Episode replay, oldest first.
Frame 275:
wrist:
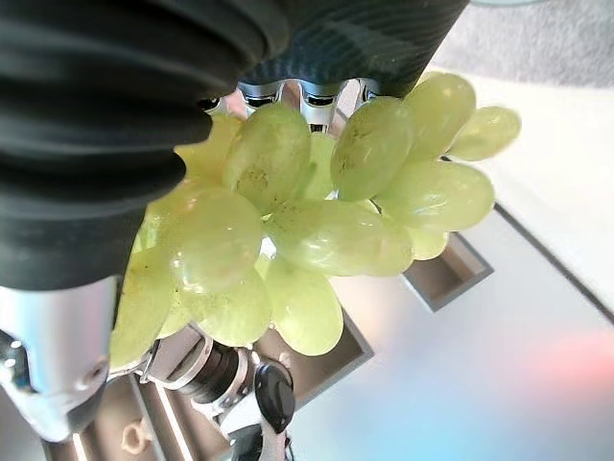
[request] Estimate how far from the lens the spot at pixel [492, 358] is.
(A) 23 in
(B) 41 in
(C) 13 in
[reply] B
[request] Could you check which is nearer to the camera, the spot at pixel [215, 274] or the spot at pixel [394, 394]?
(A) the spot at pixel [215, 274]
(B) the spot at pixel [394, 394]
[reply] A
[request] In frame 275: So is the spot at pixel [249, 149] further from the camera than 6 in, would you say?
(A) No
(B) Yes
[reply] A
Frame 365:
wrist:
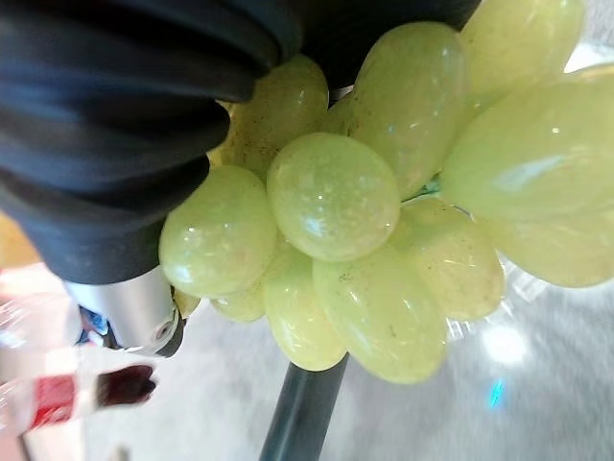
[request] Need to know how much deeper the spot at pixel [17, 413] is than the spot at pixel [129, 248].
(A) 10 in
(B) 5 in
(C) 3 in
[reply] A
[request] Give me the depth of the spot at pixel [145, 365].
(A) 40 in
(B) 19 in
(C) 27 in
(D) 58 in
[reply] B
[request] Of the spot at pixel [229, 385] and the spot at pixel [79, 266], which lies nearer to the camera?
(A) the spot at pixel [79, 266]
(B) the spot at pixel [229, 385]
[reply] A
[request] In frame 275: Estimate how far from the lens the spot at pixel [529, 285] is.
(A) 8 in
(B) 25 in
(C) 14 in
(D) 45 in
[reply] D
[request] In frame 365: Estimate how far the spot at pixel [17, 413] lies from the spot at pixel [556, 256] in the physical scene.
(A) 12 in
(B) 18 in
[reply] B
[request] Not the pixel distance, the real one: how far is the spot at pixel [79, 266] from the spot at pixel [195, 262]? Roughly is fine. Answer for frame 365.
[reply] 1 in.
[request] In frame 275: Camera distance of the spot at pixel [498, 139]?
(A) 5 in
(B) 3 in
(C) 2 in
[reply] A
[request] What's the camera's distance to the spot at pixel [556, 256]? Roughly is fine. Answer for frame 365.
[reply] 3 in.
